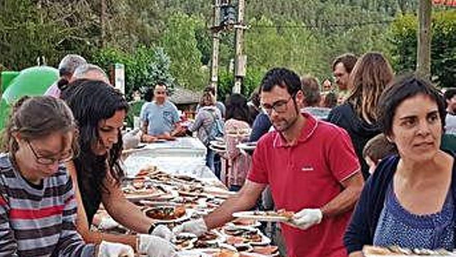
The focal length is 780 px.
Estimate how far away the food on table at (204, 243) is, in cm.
319.7
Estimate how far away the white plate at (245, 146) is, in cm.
551.2
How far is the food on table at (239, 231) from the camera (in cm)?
353.3
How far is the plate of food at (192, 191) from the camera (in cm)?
459.4
